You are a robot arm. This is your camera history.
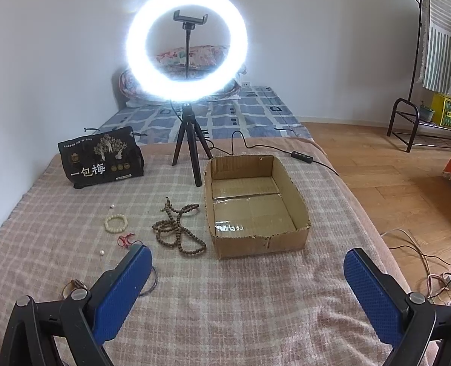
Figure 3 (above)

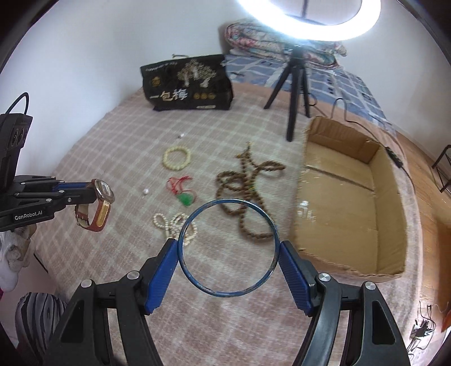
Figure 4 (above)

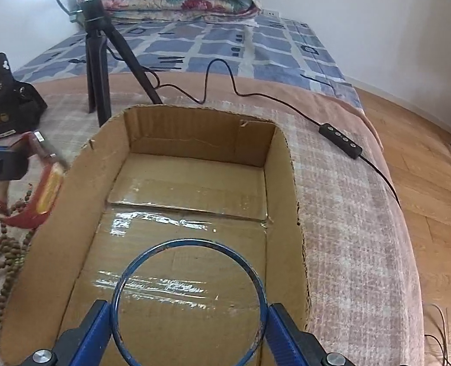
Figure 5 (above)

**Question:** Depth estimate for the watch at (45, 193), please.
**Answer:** Approximately 11.4 cm.

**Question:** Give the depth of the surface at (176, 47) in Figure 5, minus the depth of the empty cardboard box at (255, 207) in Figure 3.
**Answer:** 17.1 cm.

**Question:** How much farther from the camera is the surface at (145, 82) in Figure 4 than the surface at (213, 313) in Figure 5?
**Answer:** 17.5 cm.

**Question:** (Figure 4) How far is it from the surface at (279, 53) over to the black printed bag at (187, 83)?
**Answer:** Approximately 83.2 cm.

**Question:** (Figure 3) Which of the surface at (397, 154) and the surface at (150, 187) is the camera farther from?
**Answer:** The surface at (397, 154).

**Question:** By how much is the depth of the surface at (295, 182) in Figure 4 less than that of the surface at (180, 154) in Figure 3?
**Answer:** 45.6 cm.

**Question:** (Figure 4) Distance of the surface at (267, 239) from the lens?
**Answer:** Approximately 21.5 cm.

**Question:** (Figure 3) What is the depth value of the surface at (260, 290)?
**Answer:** Approximately 33.3 cm.

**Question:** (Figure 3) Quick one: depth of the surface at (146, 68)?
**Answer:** Approximately 44.4 cm.

